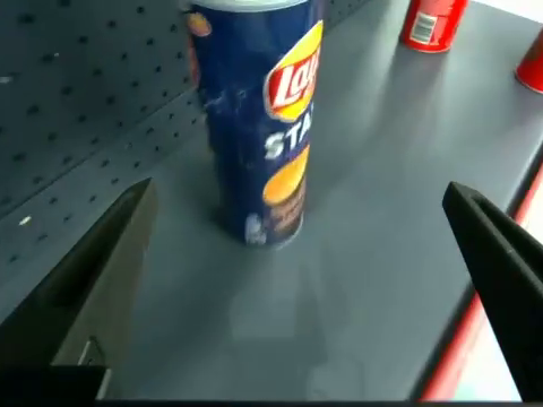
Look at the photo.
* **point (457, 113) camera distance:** 40 cm
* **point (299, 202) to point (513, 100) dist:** 31 cm
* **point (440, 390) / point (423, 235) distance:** 12 cm
